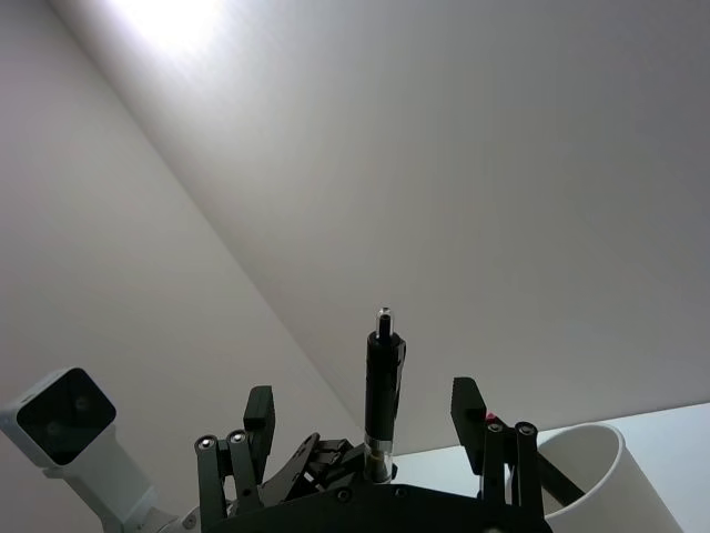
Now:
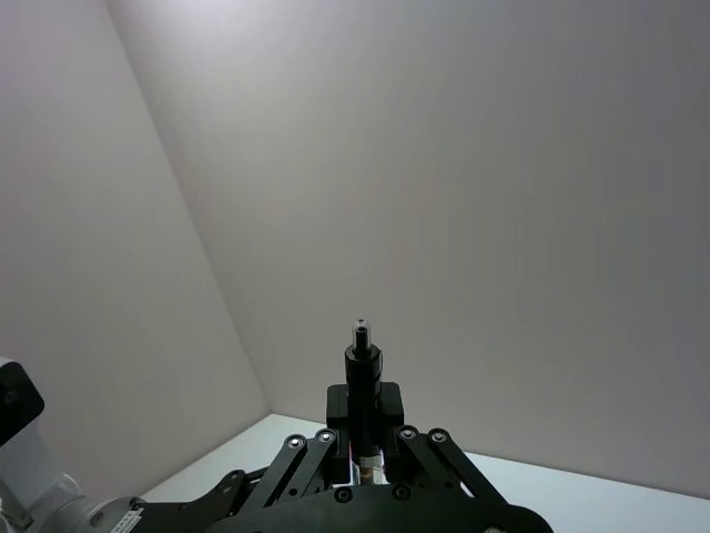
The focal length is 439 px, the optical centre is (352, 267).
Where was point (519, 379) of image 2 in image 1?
[617, 312]
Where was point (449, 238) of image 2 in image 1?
[486, 191]
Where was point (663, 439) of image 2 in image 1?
out of view
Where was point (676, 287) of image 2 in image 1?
out of view
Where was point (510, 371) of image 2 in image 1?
[604, 307]
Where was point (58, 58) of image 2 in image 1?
[112, 182]
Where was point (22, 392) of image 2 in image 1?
[92, 399]
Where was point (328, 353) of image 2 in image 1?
[416, 368]
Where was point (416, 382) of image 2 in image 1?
[511, 363]
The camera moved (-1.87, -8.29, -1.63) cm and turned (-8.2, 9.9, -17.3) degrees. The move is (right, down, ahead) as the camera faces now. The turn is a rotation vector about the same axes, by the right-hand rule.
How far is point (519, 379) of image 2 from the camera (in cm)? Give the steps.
Match in image 1: (617, 312)
Lens distortion: small
Corrected for the turn = (617, 312) rotated by (8.2, -9.9, 17.3) degrees = (507, 308)
Disparity in y = 308 - 379 = -71 px
Pixels from centre = 308 - 267 = 41 px
Depth = (focal length · move down - pixels from centre · move ahead) / disparity = (439 · (-8.29) - 41 · (-1.63)) / (-71) = (-3639.31 - (-66.83)) / (-71) = -3572.48 / (-71) = 50.3 cm
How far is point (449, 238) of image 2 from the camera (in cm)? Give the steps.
Match in image 1: (486, 191)
Lens distortion: small
Corrected for the turn = (486, 191) rotated by (8.2, -9.9, 17.3) degrees = (436, 162)
Disparity in y = 162 - 238 = -76 px
Pixels from centre = 162 - 267 = -105 px
Depth = (focal length · move down - pixels from centre · move ahead) / disparity = (439 · (-8.29) - (-105) · (-1.63)) / (-76) = (-3639.31 - 171.15) / (-76) = -3810.46 / (-76) = 50.1 cm
